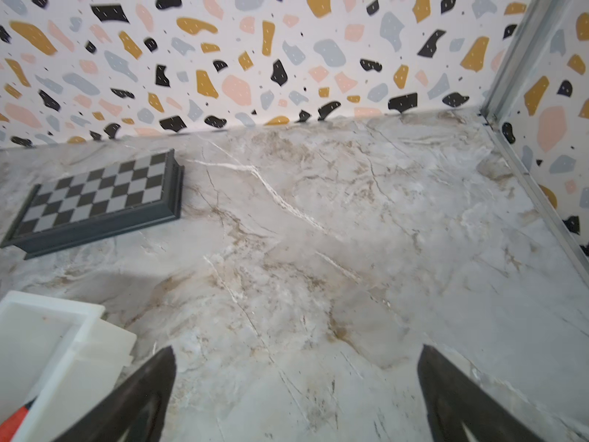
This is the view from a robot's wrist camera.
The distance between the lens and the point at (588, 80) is 32.1 cm.
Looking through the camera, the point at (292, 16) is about 39.8 cm away.
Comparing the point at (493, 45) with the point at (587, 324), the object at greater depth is the point at (493, 45).
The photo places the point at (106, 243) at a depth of 39.1 cm.
